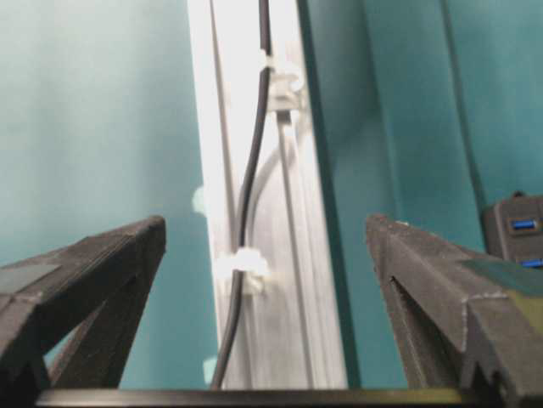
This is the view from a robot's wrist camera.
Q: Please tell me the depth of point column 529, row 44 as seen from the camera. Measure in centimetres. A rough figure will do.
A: Approx. 33 cm.
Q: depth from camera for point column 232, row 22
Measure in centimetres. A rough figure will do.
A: Approx. 32 cm.
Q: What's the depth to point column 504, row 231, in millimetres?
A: Approx. 288 mm.
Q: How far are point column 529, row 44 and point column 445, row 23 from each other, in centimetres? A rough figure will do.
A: Approx. 5 cm.
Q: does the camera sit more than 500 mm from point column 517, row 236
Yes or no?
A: No.
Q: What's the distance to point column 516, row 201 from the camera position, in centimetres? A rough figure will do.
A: Approx. 29 cm.
